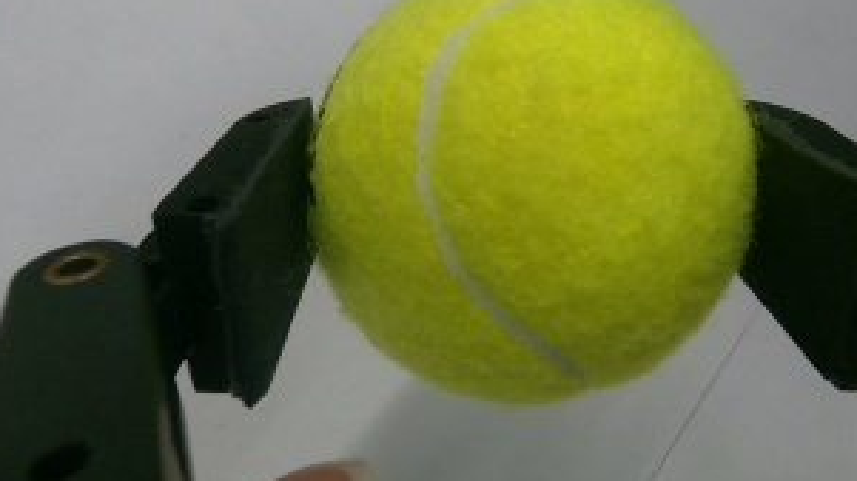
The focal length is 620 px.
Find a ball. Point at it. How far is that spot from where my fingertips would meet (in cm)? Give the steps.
Where the fingertips would meet: at (508, 169), depth ≈ 10.8 cm
Ball: at (533, 177), depth ≈ 8.0 cm
Forward = object depth - fingertip depth = 8.0 - 10.8 = -2.8 cm
Right of the fingertips ≈ 0.2 cm
Down from the fingertips ≈ 0.2 cm
Straight-line distance = √(forward² + right² + down²) = √((-2.8)² + 0.2² + 0.2²) = 2.8 cm
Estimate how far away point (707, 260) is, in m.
0.088
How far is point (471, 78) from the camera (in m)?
0.082
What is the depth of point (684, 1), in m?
0.297
